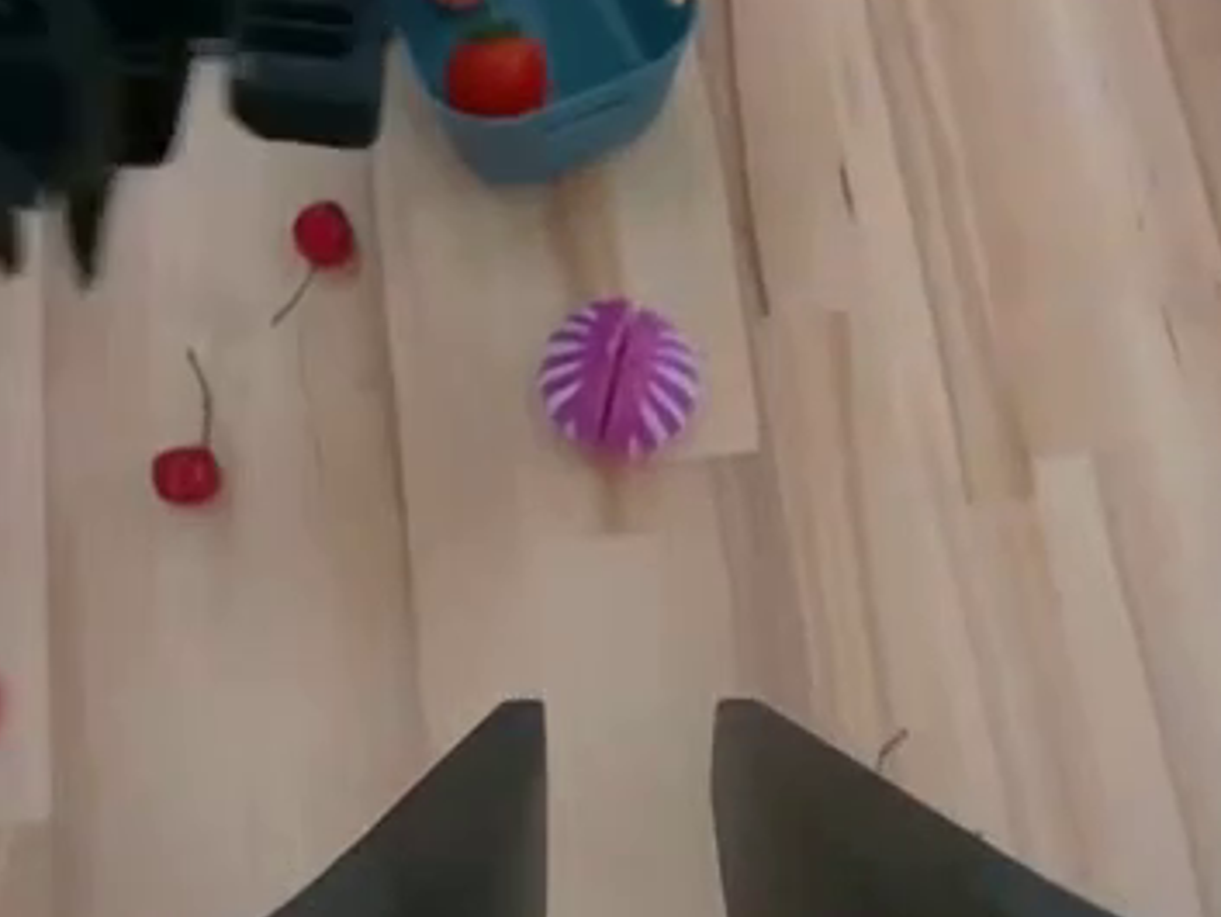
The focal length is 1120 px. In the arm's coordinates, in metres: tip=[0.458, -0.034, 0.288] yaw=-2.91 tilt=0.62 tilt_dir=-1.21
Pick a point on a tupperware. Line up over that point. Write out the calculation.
Tupperware: pixel (544, 25)
Spot straight below the gripper: (644, 811)
Offset right in the image: about -0.034 m
Offset up in the image: about 0.313 m
Image right, in the arm's axes = (cos(yaw), sin(yaw)) = (cos(-2.91), sin(-2.91)) = (-0.973, -0.230)
Image up, in the arm's axes = (-sin(yaw), cos(yaw)) = (0.230, -0.973)
Move = offset right * image right + offset up * image up = -0.034 * (-0.973, -0.230) + 0.313 * (0.230, -0.973) = (0.105, -0.297) m
Goal = tip + move = (0.458, -0.034) + (0.105, -0.297) = (0.563, -0.331) m
Length of the move = sqrt(0.105^2 + (-0.297)^2) = 0.315 m
Lined up already (within 0.02 m)? 0.315 >= 0.02, so no
